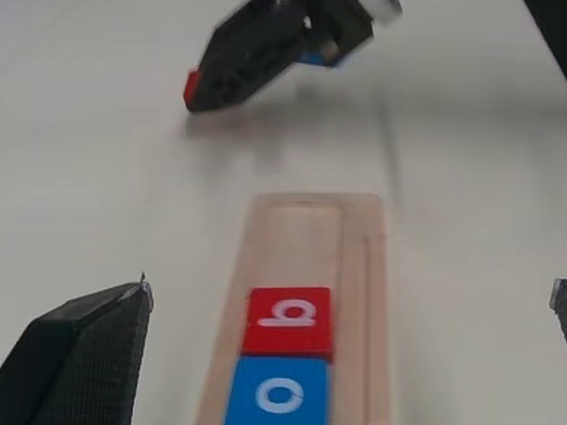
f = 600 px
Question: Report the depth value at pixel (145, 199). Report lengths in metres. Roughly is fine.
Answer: Approximately 0.29 metres

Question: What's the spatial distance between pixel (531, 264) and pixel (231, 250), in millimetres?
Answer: Approximately 124 millimetres

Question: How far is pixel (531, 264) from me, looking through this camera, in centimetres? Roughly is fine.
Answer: Approximately 24 centimetres

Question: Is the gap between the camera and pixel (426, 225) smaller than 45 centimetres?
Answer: Yes

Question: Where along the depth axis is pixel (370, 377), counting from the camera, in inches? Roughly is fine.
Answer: Approximately 8 inches

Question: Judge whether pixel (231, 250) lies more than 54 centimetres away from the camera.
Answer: No

